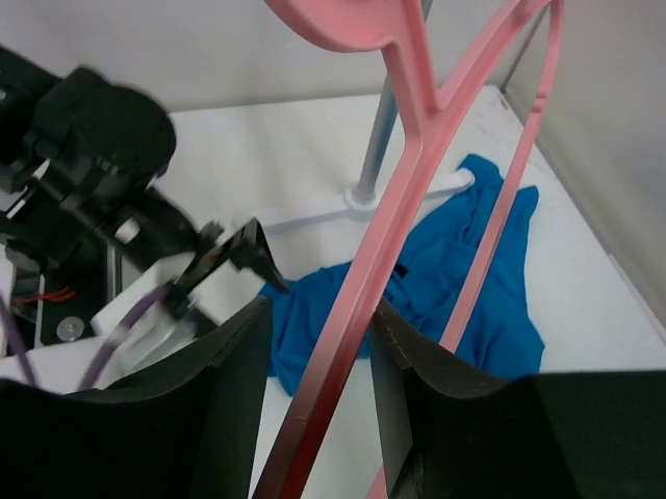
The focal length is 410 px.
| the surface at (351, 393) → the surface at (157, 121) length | 36 cm |
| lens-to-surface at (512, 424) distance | 4 cm |
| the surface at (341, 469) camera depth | 44 cm |
